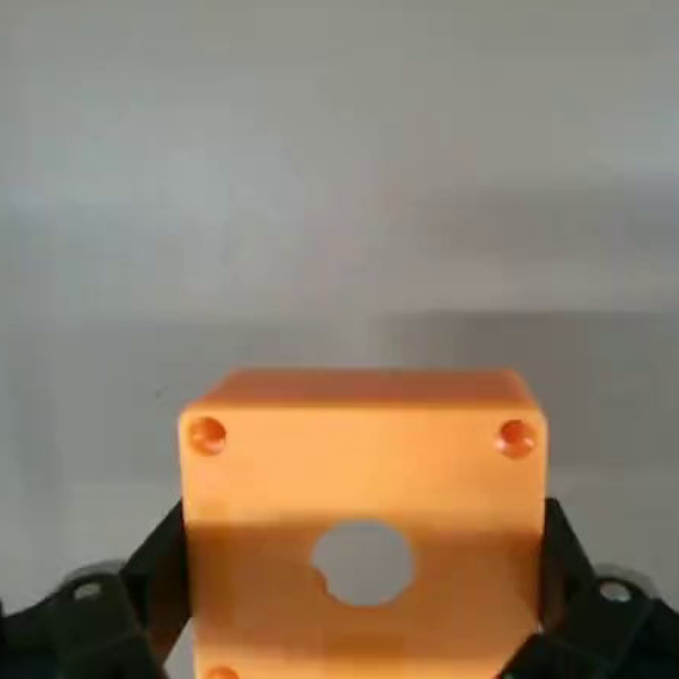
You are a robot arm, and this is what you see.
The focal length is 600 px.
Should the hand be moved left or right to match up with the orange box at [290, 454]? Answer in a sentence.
The orange box at [290, 454] is positioned to the gripper's left.

